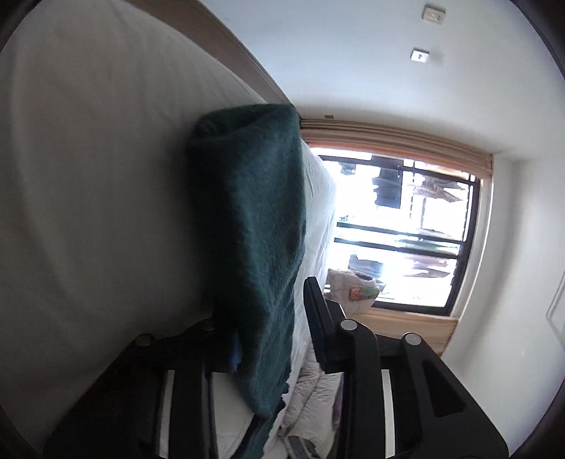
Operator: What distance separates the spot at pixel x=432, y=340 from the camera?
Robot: 2605 mm
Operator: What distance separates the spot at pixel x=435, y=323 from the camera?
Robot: 2582 mm
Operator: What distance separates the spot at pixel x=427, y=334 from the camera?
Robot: 2639 mm
